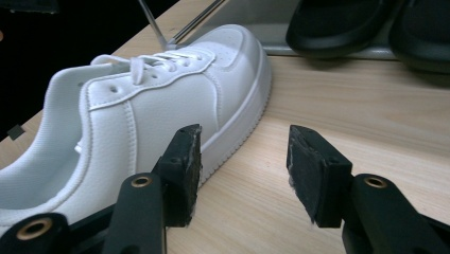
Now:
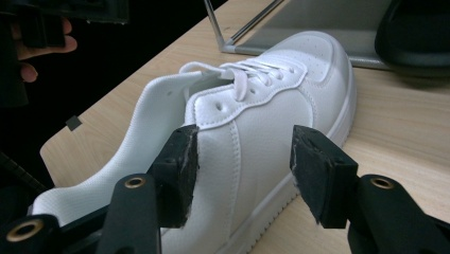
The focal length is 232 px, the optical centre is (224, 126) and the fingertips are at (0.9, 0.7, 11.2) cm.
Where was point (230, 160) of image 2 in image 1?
[125, 135]
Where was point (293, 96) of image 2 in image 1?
[197, 80]
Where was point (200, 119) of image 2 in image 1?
[93, 100]
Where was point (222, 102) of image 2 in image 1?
[117, 85]
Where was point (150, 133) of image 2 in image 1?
[66, 124]
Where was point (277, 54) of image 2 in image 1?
[194, 46]
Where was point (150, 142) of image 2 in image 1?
[67, 132]
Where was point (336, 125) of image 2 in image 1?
[245, 104]
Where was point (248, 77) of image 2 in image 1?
[153, 65]
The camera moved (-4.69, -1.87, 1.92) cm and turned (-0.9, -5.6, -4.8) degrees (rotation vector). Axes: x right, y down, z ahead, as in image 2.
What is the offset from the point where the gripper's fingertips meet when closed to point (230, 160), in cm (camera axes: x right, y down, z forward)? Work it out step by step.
Match in image 1: (125, 135)
Lens distortion: small
With the camera's turn undone = (125, 135) rotated by (0.9, 5.6, 4.8) degrees = (151, 124)
Shift in x = 151 - 230 = -79 px
Pixels from centre = 151 - 224 = -73 px
Depth = (focal length * move right - pixels from centre * move ahead) / shift = (232 * (-4.69) - (-73) * 1.92) / (-79) = (-1088.08 - (-140.16)) / (-79) = -947.92 / (-79) = 12.0 cm
Right of the camera = (x - centre x) * depth / focal length = (230 - 224) * 12.0 / 232 = 0.3 cm
Down from the camera = (y - centre y) * depth / focal length = (160 - 126) * 12.0 / 232 = 1.8 cm
From the fingertips = (right, down, depth) - fingertips = (0.3, 1.8, 12.0) - (0.9, 0.7, 11.2) = (-0.6, 1.1, 0.8) cm
Between the fingers? maybe
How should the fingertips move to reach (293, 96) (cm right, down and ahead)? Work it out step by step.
Match in image 1: (197, 80)
Lens distortion: small
With the camera's turn undone = (197, 80) rotated by (0.9, 5.6, 4.8) degrees = (224, 75)
Shift in x = 224 - 293 = -69 px
Pixels from centre = 224 - 224 = 0 px
Depth = (focal length * move right - pixels from centre * move ahead) / shift = (232 * (-4.69) - 0 * 1.92) / (-69) = (-1088.08 - 0) / (-69) = -1088.08 / (-69) = 15.8 cm
Right of the camera = (x - centre x) * depth / focal length = (293 - 224) * 15.8 / 232 = 4.7 cm
Down from the camera = (y - centre y) * depth / focal length = (96 - 126) * 15.8 / 232 = -2.0 cm
From the fingertips = (right, down, depth) - fingertips = (4.7, -2.0, 15.8) - (0.9, 0.7, 11.2) = (3.8, -2.7, 4.6) cm
Between the fingers? no
